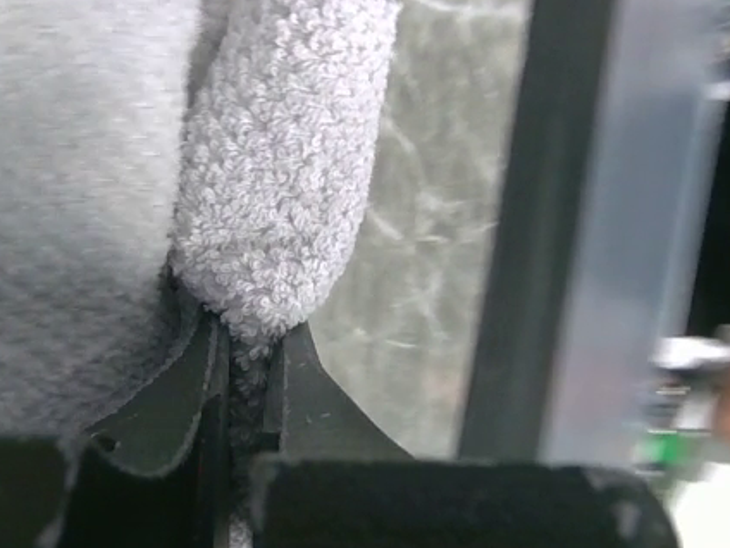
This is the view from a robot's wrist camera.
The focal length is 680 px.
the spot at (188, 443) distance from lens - 2.9 inches
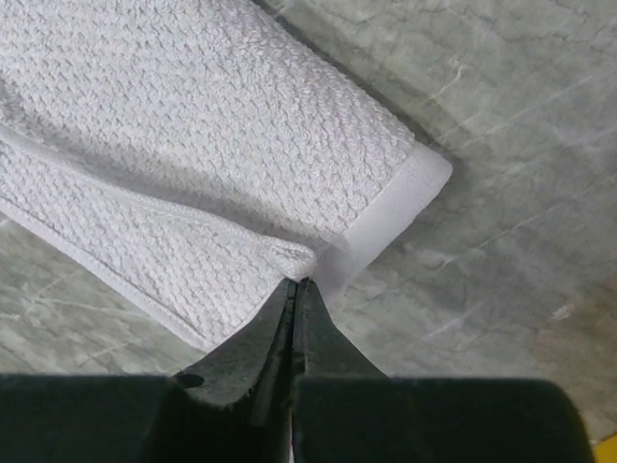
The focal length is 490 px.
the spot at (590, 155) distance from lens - 5.6 inches
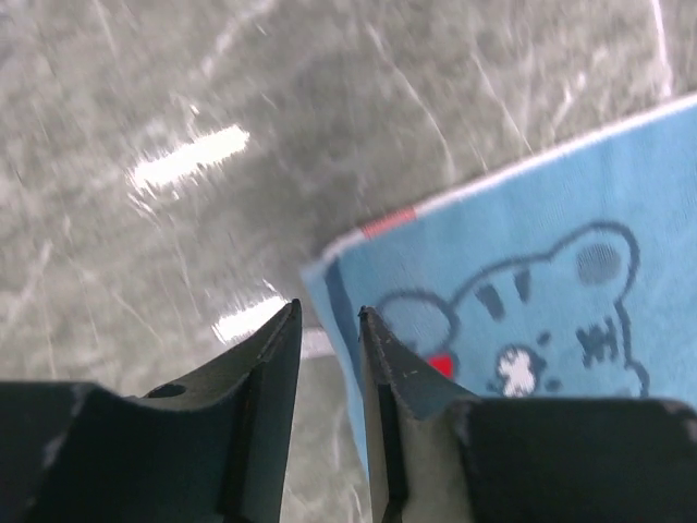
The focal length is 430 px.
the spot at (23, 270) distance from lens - 7.7 inches
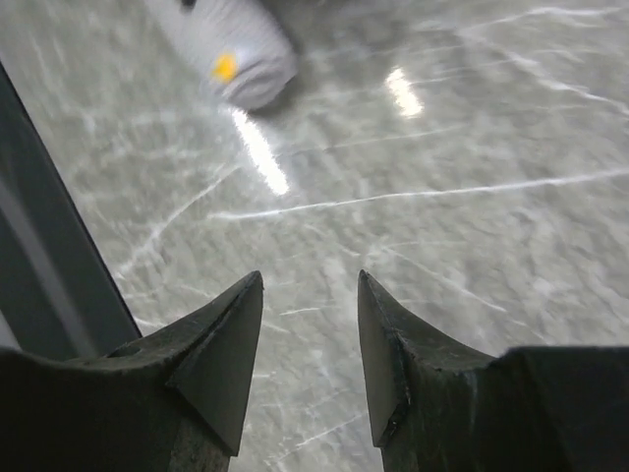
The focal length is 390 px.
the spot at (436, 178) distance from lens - 10.3 inches
